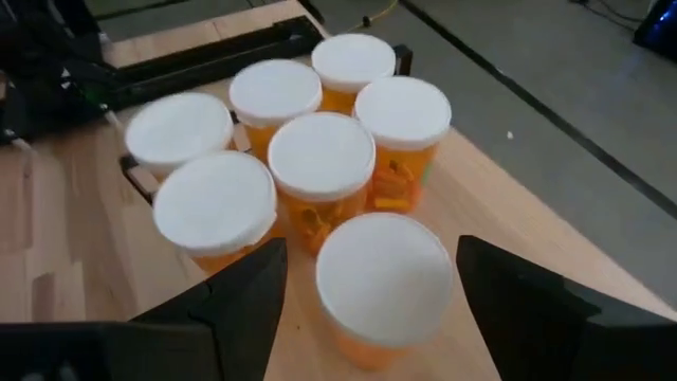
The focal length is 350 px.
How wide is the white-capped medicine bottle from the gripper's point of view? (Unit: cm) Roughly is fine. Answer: 5 cm
